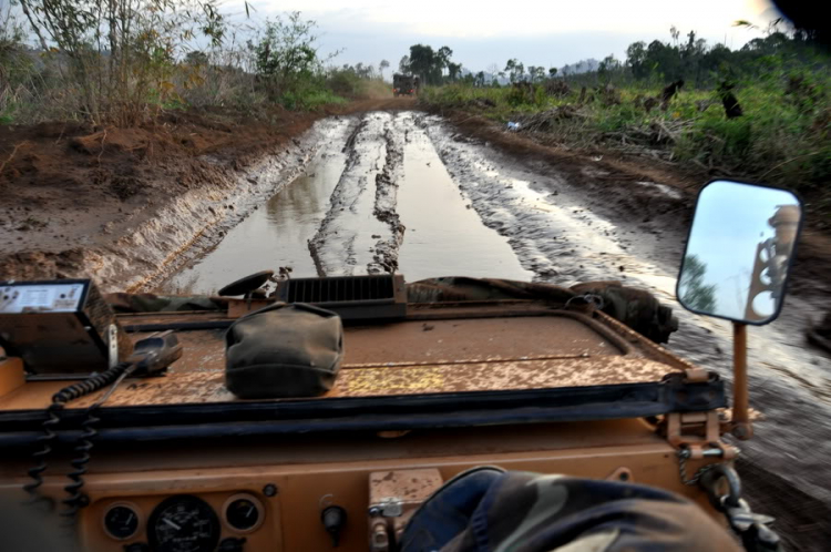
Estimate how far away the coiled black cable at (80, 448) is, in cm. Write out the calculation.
Opposite edges: (124, 362), (66, 515)
Real span ≈ 36.4 cm
Span in pixels = √((124 − 66)² + (515 − 362)²) = 164 px
Focal length ≈ 730 px
Depth = focal length × real span ÷ span in pixels = 730 × 36.4 ÷ 164 = 162.0 cm
